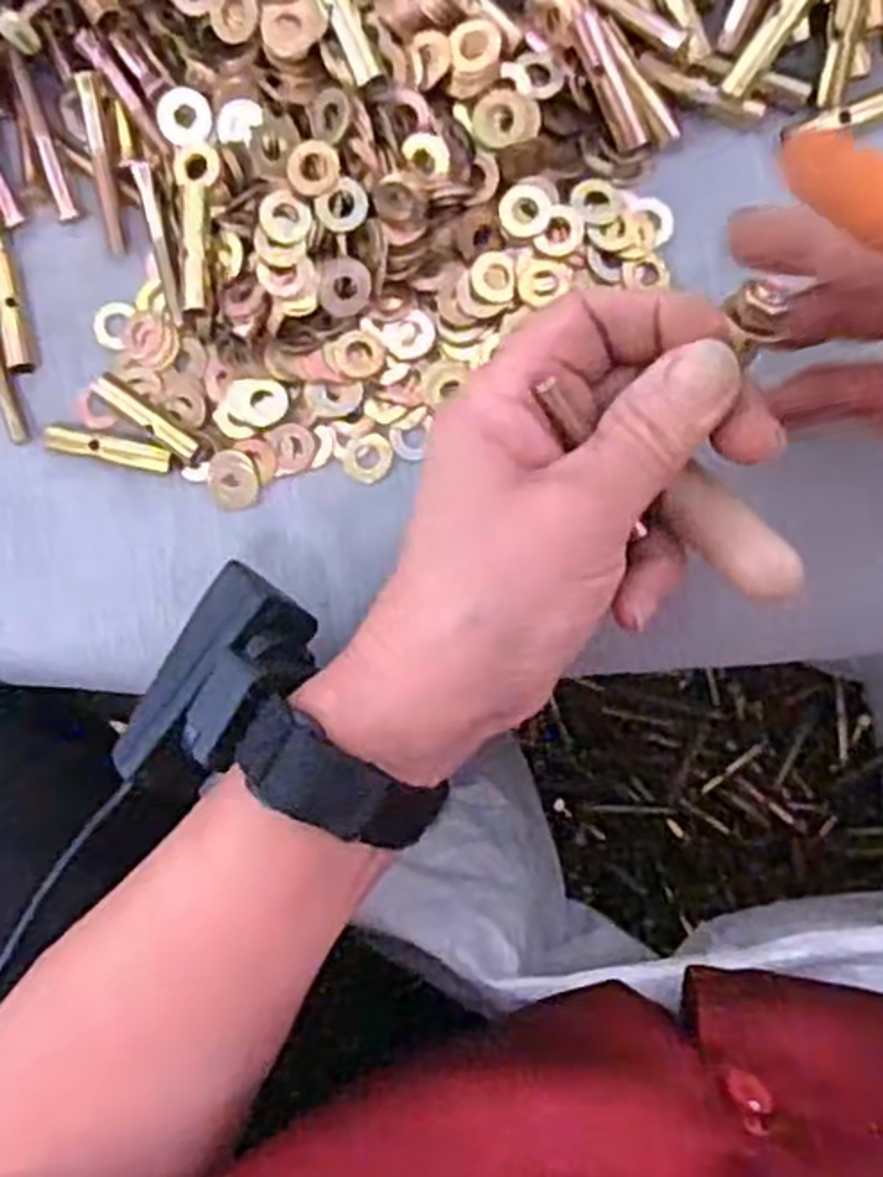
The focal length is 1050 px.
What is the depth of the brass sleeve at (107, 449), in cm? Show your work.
Edges: (42, 435), (174, 462)
Physical size ≈ 4.6 cm
Size in the image = √((174 - 42)² + (462 - 435)²) = 135 px
Distance = focal length × physical size / size in the image = 1050 × 4.6 / 135 = 35.8 cm
